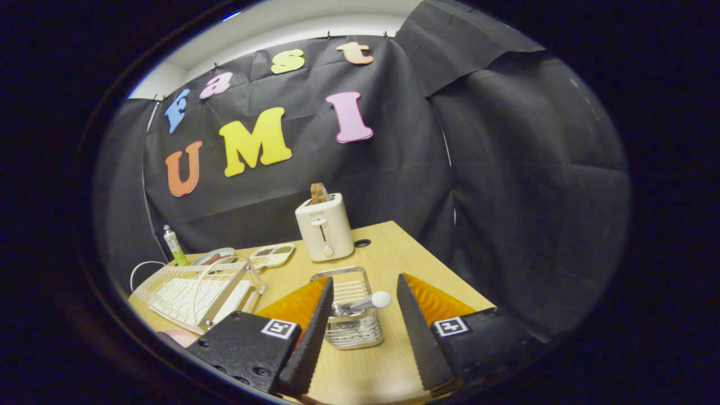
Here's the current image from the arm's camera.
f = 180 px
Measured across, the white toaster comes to one hundred eighteen millimetres.
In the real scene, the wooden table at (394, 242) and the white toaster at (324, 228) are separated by one hundred eighty-three millimetres, point to point.
